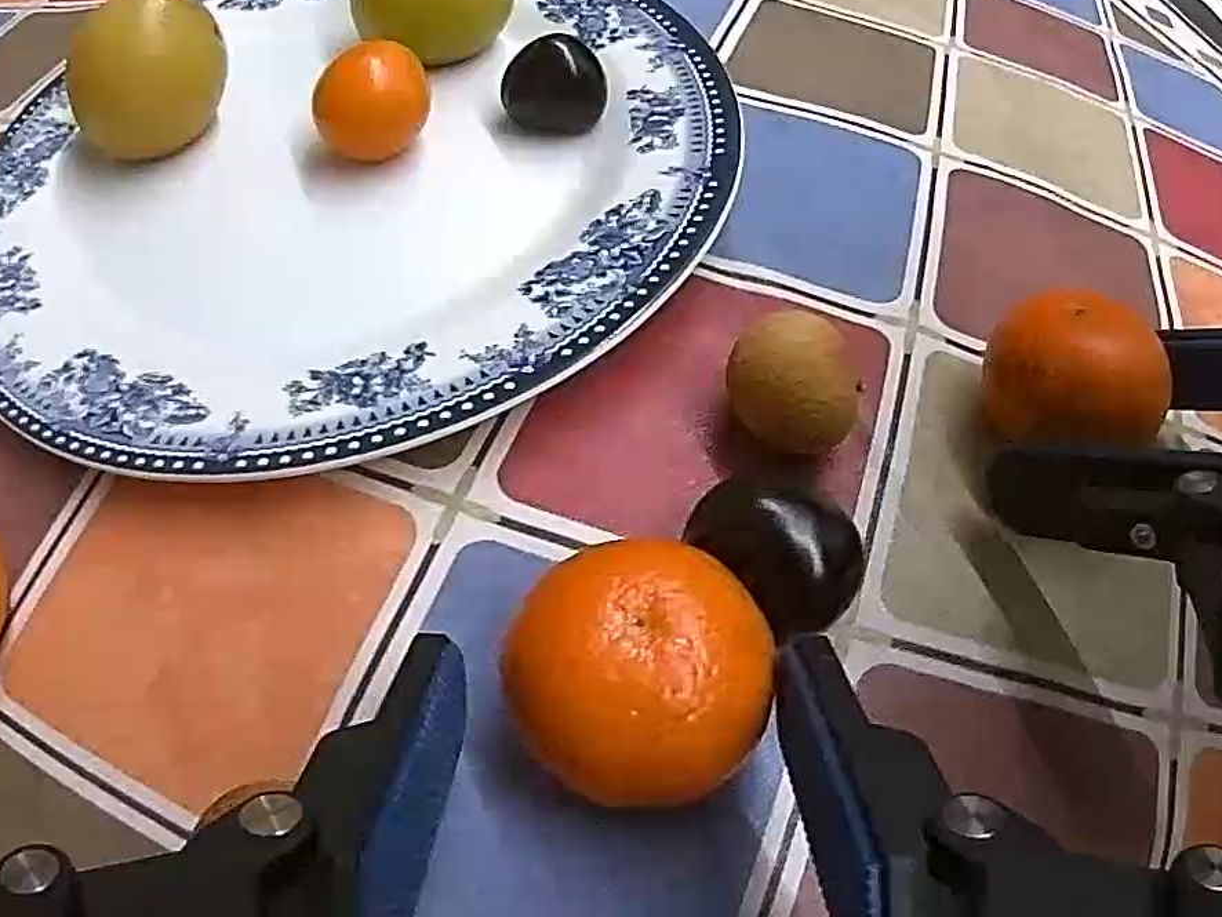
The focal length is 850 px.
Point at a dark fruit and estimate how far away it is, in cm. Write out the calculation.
Pixel: (793, 548)
Opposite edges: (722, 482), (845, 610)
Apparent size = sqrt((845 - 722)^2 + (610 - 482)^2) = 178 px
Actual size ≈ 2.9 cm
Distance from the camera = focal length * actual size / apparent size = 850 * 2.9 / 178 = 13.8 cm
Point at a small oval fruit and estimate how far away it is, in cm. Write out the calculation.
Pixel: (793, 385)
Opposite edges: (769, 314), (814, 455)
Apparent size = sqrt((814 - 769)^2 + (455 - 314)^2) = 148 px
Actual size ≈ 2.8 cm
Distance from the camera = focal length * actual size / apparent size = 850 * 2.8 / 148 = 16.1 cm
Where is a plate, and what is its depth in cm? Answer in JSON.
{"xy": [250, 305], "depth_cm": 17.7}
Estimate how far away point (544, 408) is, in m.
0.169
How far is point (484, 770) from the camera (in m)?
0.130
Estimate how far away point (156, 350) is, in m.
0.164
